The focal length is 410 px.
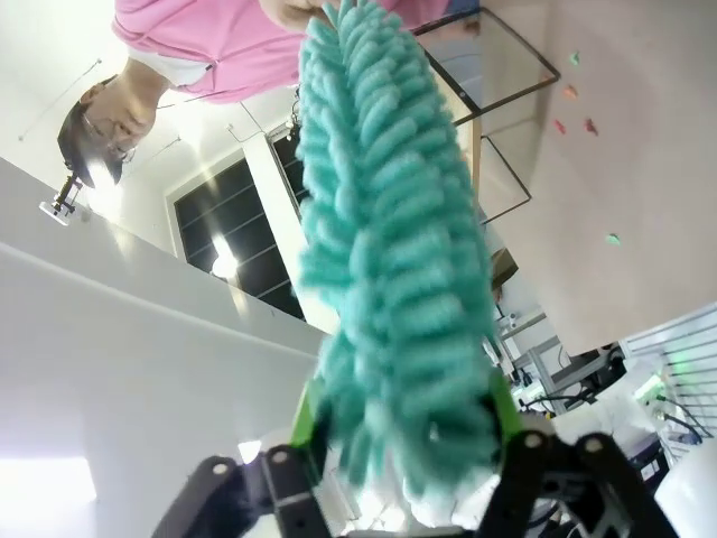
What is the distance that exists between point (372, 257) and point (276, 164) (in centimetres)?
520.4

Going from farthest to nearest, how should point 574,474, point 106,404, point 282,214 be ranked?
1. point 282,214
2. point 106,404
3. point 574,474

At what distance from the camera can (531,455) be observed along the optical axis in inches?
3.46

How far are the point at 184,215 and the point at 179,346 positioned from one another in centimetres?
327.8

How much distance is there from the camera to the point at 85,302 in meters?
1.82

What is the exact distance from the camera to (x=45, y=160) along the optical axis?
271.7cm

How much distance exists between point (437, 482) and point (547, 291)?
116.5 cm

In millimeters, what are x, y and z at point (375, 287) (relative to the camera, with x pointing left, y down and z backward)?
(-7, 2, -111)

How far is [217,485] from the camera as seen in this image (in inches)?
3.55

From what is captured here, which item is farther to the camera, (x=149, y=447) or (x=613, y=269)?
(x=149, y=447)

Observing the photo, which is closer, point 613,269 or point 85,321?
point 613,269

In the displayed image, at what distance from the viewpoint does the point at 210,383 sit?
2463 mm

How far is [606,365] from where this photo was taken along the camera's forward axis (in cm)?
127.9

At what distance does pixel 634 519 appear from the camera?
0.06 m

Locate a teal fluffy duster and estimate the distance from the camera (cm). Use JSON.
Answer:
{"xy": [392, 258], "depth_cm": 11.1}

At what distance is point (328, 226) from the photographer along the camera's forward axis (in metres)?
0.12

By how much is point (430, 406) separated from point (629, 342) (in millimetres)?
829

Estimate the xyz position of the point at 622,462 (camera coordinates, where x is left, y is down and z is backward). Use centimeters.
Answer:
(-6.7, 4.5, -7.9)
